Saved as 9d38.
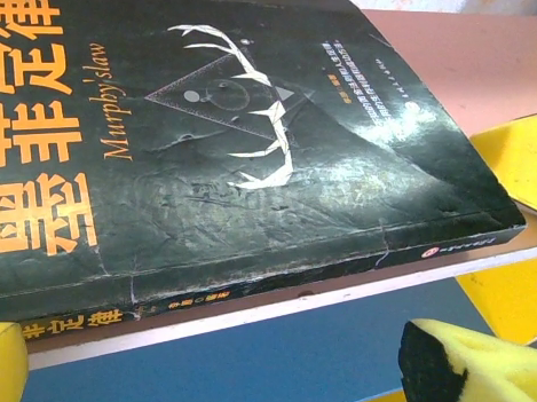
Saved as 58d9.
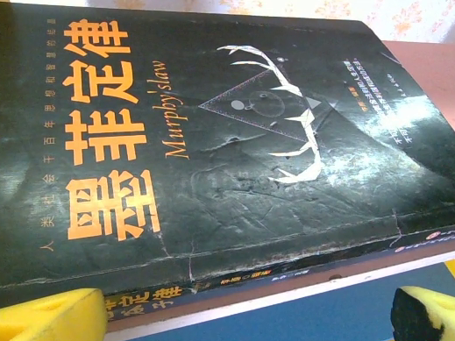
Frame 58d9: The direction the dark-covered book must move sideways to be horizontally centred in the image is right.
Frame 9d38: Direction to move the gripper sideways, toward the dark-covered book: left.
